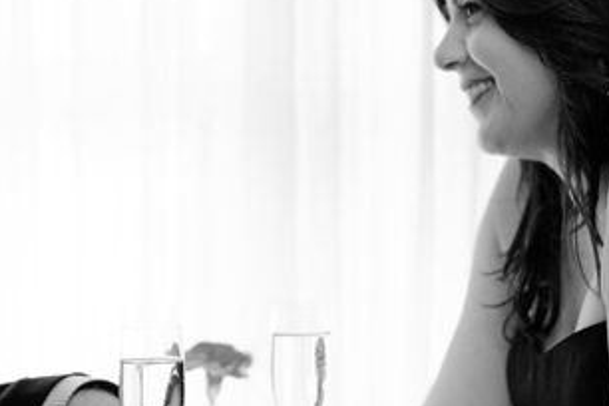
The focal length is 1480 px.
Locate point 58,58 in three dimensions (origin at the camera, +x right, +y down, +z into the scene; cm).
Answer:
(-61, -36, 366)

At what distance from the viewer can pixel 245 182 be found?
12.1 feet

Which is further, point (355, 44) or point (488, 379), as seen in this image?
point (355, 44)

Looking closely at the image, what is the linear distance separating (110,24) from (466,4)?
164cm

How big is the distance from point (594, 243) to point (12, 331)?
1.92 metres

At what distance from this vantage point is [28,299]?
363 centimetres

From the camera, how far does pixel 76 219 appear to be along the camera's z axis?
12.0 ft

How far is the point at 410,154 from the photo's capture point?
3.72 m

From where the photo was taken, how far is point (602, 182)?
2104 mm

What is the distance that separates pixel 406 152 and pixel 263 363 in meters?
0.64

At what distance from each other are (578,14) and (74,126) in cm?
185

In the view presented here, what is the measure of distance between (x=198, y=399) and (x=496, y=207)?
0.85 m

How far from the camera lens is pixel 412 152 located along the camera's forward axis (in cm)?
372

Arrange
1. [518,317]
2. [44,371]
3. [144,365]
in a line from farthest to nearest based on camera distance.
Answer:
[44,371] > [518,317] > [144,365]

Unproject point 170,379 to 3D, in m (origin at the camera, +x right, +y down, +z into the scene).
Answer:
(-0.15, 0.19, 1.60)

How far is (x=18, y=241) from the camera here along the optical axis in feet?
11.9

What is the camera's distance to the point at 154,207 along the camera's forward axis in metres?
3.66

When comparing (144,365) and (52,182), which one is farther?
(52,182)

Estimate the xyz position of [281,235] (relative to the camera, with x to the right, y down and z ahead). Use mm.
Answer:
(-58, 82, 3700)

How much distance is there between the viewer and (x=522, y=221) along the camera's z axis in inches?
93.1

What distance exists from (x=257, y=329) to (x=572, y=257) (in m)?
1.49

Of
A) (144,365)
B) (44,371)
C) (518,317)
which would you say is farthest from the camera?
(44,371)
